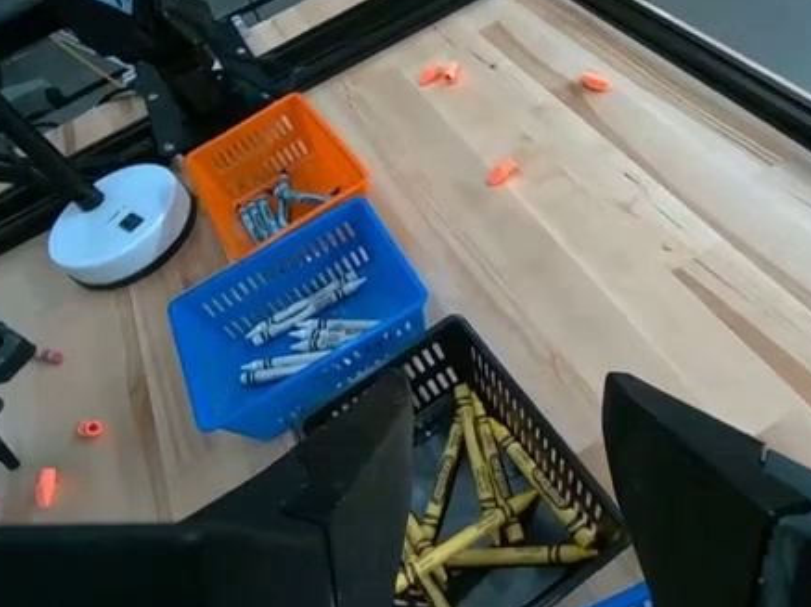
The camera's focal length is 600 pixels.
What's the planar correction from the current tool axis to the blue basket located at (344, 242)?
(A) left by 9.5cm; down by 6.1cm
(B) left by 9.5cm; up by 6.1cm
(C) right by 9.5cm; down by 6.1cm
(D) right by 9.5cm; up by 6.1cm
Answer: A
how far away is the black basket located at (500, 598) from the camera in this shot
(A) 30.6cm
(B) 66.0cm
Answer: A
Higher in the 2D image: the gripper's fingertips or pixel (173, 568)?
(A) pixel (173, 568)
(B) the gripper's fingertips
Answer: B
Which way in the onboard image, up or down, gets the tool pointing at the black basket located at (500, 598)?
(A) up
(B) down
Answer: B
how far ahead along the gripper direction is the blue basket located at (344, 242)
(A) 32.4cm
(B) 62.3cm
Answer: A
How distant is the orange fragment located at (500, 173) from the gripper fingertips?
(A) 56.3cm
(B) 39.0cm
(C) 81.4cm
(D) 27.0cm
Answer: B
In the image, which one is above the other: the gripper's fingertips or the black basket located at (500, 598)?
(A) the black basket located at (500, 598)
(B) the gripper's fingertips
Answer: B
